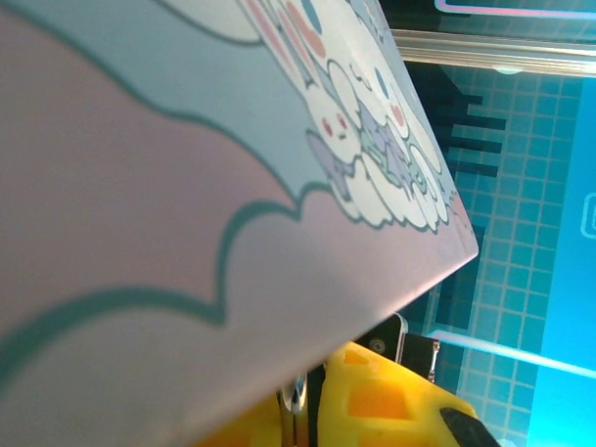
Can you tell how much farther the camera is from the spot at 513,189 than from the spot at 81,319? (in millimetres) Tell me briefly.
By about 615 millimeters.

